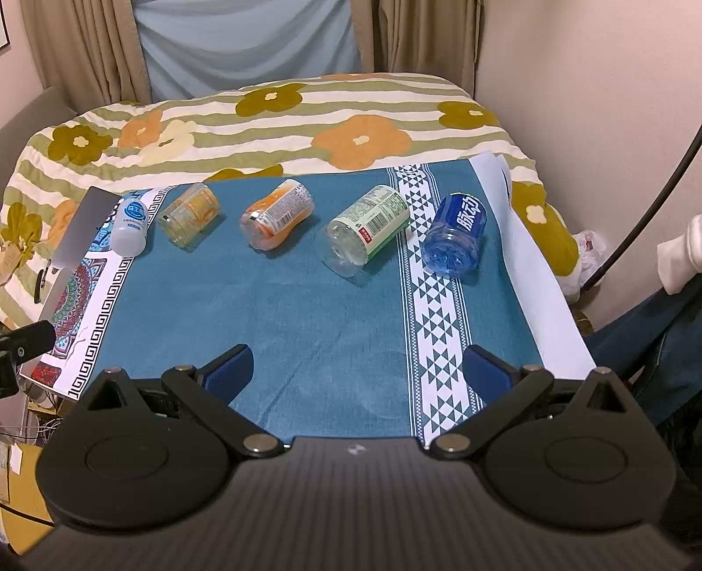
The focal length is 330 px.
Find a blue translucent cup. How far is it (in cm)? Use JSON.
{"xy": [456, 237], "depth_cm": 31.5}
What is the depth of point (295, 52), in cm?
129.4
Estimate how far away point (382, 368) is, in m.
0.304
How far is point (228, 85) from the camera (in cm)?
138.2
